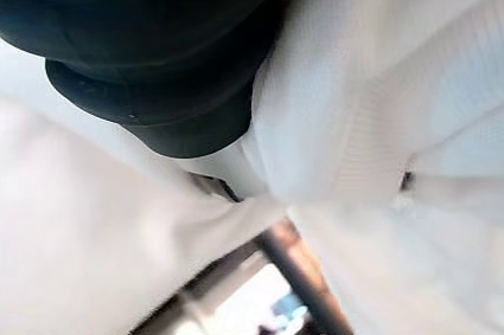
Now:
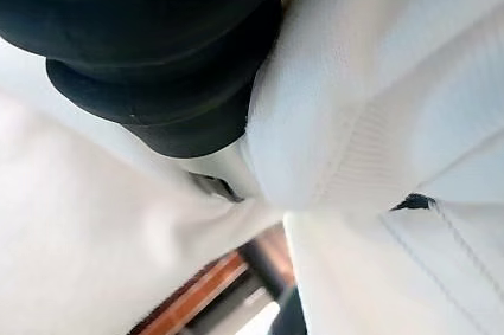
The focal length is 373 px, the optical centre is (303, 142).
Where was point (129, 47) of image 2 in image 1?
on the gripper
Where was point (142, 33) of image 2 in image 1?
on the gripper
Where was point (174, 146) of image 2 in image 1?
on the gripper
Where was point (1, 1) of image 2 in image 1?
on the gripper
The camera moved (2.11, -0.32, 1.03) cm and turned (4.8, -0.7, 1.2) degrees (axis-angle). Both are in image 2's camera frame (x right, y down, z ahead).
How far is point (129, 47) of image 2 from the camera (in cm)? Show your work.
In image 1: it moves with the camera, so can't triangulate
Depth ≈ 5.5 cm
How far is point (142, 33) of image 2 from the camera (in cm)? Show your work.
In image 1: it moves with the camera, so can't triangulate
Depth ≈ 5.4 cm
